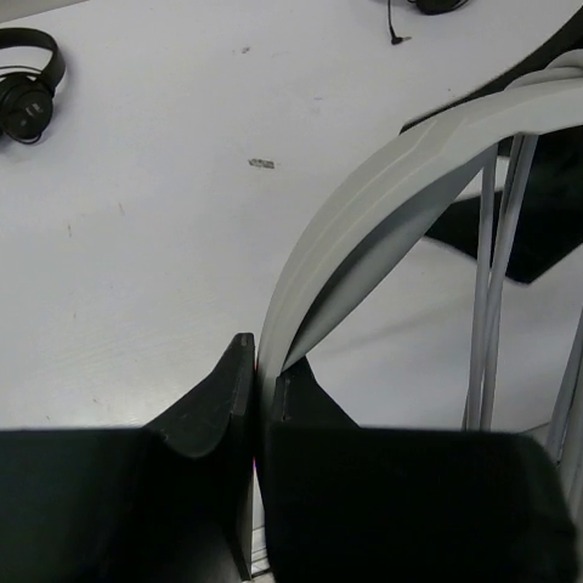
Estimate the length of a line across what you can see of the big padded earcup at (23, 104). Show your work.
Physical size: about 6.9 cm
Endpoints: (1, 127), (43, 85)
Apparent size = sqrt((43 - 1)^2 + (127 - 85)^2) = 59 px
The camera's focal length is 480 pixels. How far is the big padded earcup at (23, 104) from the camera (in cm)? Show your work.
Distance from the camera = focal length * physical size / apparent size = 480 * 6.9 / 59 = 56.1 cm
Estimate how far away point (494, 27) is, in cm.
62.7
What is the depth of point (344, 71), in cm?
60.9
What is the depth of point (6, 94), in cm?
52.9
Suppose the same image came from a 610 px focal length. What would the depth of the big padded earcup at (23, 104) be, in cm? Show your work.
Distance from the camera = focal length * physical size / apparent size = 610 * 6.9 / 59 = 71.3 cm
